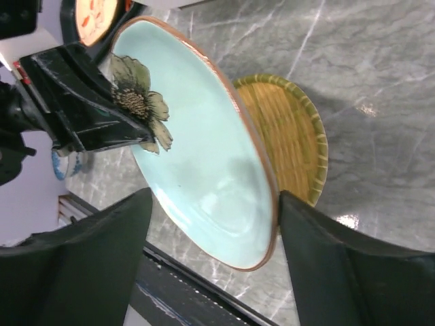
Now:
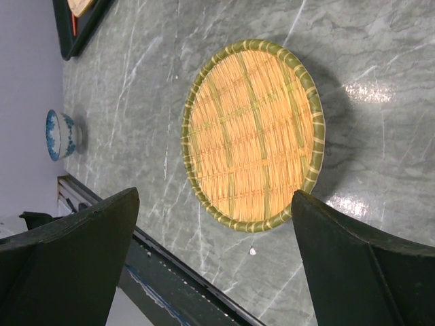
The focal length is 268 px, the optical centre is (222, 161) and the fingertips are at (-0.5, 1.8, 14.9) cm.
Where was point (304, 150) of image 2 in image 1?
[310, 165]
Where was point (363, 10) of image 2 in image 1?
[353, 53]
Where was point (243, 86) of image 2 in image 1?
[254, 112]
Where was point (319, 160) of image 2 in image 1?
[323, 173]
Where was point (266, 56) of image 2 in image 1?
[275, 88]
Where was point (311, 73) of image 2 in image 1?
[313, 102]
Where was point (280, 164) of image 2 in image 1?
[289, 177]
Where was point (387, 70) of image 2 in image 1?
[374, 101]
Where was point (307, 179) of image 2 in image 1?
[314, 189]
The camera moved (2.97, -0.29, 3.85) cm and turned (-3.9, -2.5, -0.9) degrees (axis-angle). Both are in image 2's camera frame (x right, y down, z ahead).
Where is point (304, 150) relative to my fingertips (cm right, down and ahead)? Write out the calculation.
Same point in image 1: (310, 165)
Lens distortion: small
Without the rotation = (310, 165) rotated by (3.9, 2.5, 0.9) degrees = (323, 148)
Parallax in x = 323 - 304 = 19 px
Pixels from centre = 323 - 222 = 101 px
Depth = (focal length * move right - pixels from centre * move ahead) / parallax = (268 * 2.97 - 101 * 3.85) / 19 = (795.96 - 388.85) / 19 = 407.11 / 19 = 21.4 cm
Right of the camera = (x - centre x) * depth / focal length = (304 - 222) * 21.4 / 268 = 6.5 cm
Down from the camera = (y - centre y) * depth / focal length = (150 - 161) * 21.4 / 268 = -0.9 cm
From the fingertips = (right, down, depth) - fingertips = (6.5, -0.9, 21.4) - (-0.5, 1.8, 14.9) = (7.0, -2.7, 6.5) cm
Between the fingers? no
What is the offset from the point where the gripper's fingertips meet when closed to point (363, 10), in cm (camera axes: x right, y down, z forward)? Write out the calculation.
Same point in image 1: (353, 53)
Lens distortion: small
Without the rotation = (353, 53) rotated by (3.9, 2.5, 0.9) degrees = (374, 31)
Parallax in y = 31 - 10 = 21 px
Pixels from centre = 31 - 161 = -130 px
Depth = (focal length * move down - pixels from centre * move ahead) / parallax = (268 * (-0.29) - (-130) * 3.85) / 21 = (-77.72 - (-500.5)) / 21 = 422.78 / 21 = 20.1 cm
Right of the camera ≈ 10.8 cm
Down from the camera ≈ -11.5 cm
From the fingertips = (right, down, depth) - fingertips = (10.8, -11.5, 20.1) - (-0.5, 1.8, 14.9) = (11.3, -13.3, 5.2) cm
Between the fingers? no
